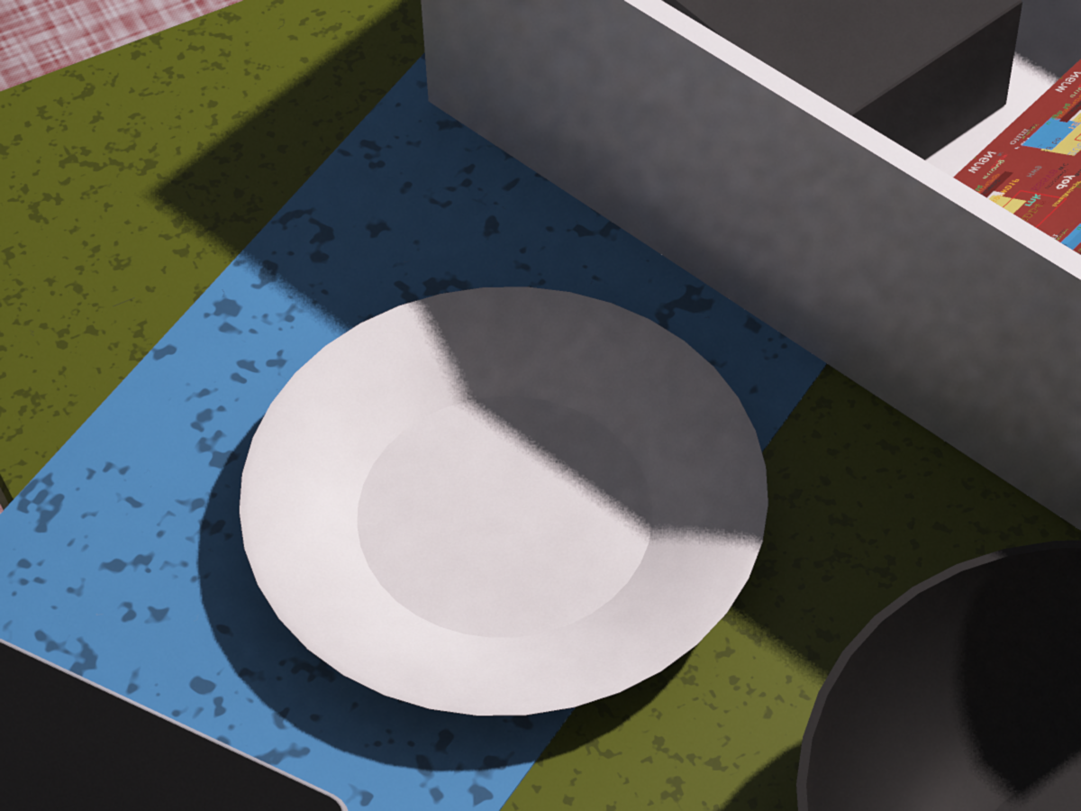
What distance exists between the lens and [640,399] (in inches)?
39.40

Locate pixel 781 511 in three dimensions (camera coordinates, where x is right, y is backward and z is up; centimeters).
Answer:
(8.5, -98.4, -3.7)

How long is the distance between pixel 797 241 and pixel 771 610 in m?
0.132

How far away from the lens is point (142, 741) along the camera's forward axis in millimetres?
921

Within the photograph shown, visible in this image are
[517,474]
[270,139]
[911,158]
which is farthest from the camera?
[270,139]

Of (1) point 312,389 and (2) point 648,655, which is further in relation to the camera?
(1) point 312,389

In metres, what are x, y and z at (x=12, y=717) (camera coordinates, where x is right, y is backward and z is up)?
(-0.175, -0.927, -0.103)

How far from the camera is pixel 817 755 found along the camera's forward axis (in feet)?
2.860

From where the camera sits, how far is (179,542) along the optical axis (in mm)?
979

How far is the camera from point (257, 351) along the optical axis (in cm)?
103.1

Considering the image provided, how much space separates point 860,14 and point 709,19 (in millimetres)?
57

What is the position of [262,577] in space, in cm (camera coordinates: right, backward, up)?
(-9.4, -94.7, -5.8)

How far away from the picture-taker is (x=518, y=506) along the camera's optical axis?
3.218ft

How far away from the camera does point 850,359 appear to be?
3.312 ft

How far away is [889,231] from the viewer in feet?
3.097

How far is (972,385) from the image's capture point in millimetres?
966

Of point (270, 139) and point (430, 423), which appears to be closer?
point (430, 423)

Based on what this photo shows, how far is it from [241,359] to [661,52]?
193mm

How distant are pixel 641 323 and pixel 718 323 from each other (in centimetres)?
3.7

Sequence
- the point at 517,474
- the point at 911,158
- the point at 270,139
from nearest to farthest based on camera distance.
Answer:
the point at 911,158 → the point at 517,474 → the point at 270,139

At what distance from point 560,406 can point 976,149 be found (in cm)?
20.3

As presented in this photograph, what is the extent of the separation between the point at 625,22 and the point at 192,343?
0.661 feet
